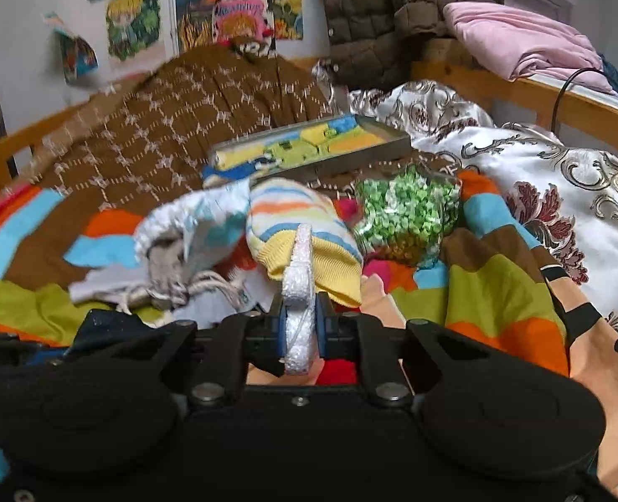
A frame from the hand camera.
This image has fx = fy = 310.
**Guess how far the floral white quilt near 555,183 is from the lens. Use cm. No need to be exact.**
~29 centimeters.

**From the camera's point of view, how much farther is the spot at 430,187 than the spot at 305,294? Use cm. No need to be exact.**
~24 centimeters.

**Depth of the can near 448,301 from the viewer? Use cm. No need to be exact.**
I can't see the can here.

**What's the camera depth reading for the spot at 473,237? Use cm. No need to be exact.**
~31 centimeters.

